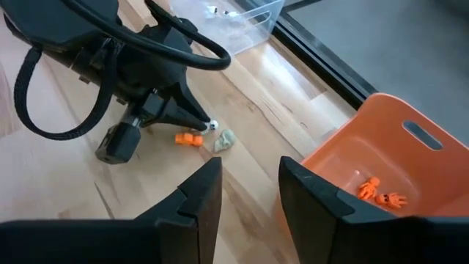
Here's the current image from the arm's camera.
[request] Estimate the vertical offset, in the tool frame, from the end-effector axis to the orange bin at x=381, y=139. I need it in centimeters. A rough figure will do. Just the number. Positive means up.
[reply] -7
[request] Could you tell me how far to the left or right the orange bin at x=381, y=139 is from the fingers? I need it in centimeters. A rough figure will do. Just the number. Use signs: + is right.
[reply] 19
